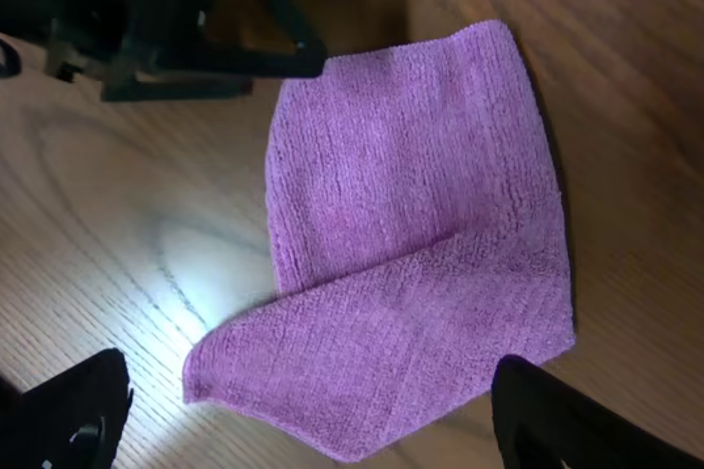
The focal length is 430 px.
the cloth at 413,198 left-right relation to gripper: right
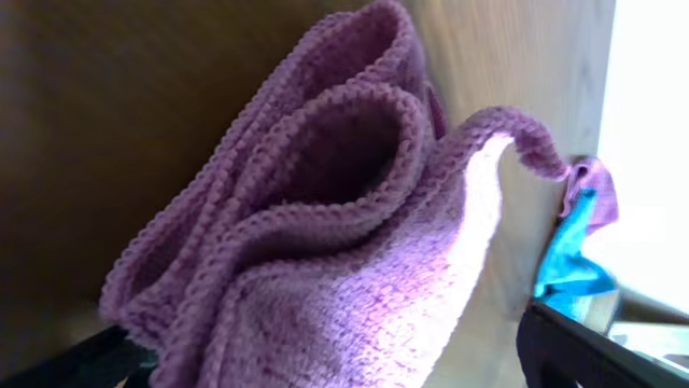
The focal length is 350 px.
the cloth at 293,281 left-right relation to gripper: left
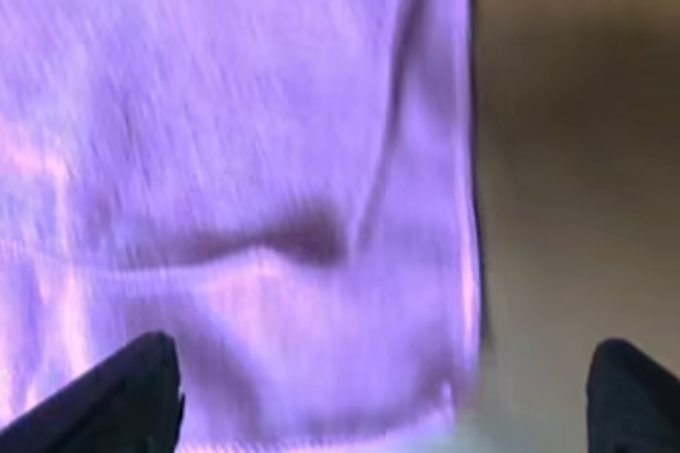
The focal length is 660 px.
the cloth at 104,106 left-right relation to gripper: left
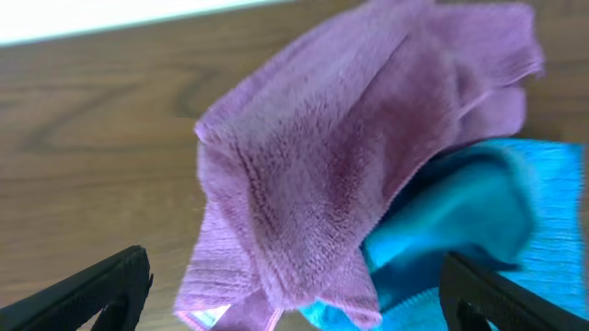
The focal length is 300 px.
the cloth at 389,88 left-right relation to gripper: right
